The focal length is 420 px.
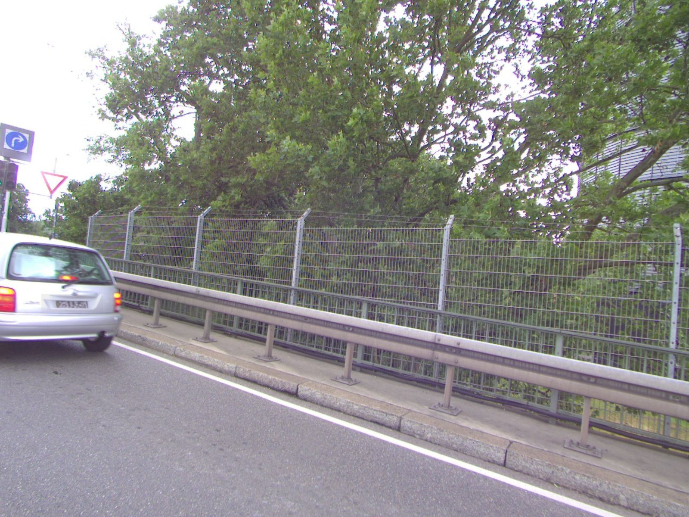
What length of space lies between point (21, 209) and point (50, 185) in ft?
118

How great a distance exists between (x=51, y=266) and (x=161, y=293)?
7.55ft

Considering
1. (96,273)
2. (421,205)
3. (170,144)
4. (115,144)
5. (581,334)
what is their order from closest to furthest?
(581,334) < (96,273) < (421,205) < (170,144) < (115,144)

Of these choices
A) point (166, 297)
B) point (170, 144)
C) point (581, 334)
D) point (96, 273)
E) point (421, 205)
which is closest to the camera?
point (581, 334)

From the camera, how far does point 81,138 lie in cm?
1936

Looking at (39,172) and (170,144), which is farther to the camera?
(39,172)

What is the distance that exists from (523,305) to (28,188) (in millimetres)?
52991

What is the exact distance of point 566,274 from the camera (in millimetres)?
5860

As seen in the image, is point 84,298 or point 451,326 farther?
point 451,326

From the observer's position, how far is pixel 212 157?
11887 millimetres

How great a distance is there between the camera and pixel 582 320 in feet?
17.2

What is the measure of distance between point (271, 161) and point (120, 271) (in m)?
3.89

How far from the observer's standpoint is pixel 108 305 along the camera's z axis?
508 centimetres

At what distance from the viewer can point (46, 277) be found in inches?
197

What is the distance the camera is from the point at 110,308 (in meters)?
5.05

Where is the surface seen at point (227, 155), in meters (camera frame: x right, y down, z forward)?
(-3.36, -2.83, 12.32)

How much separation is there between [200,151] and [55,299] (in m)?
9.63

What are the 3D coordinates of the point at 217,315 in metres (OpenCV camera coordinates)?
(-2.27, 0.99, 7.60)

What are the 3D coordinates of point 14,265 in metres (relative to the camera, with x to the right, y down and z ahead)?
(-3.56, 0.07, 4.60)

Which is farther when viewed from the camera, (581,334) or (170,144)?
(170,144)

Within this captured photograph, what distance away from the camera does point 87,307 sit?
16.0 feet

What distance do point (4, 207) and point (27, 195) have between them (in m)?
3.27

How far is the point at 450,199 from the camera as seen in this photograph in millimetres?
8613
